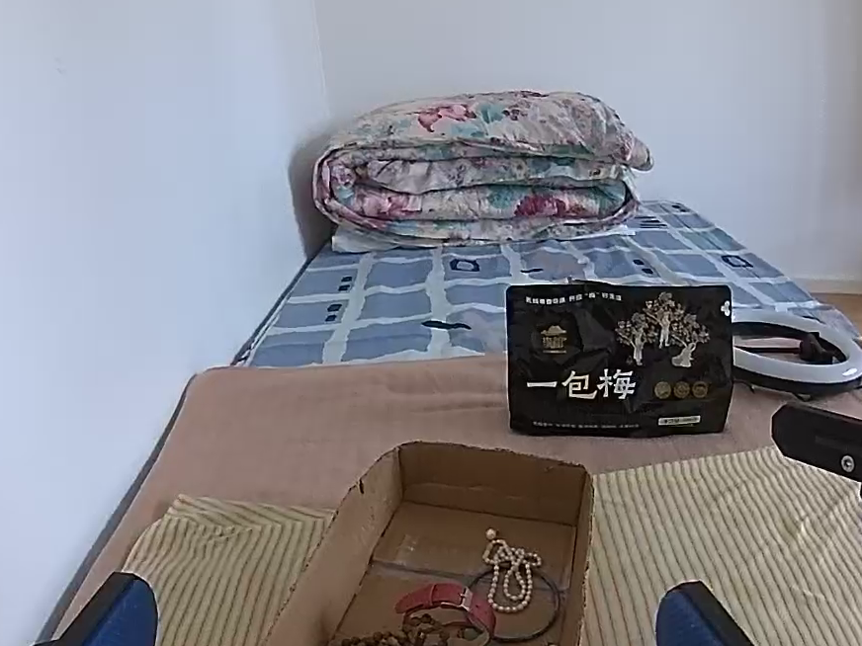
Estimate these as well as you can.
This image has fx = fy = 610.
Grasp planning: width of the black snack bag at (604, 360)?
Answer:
~0.151 m
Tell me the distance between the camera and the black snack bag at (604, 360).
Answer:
~0.582 m
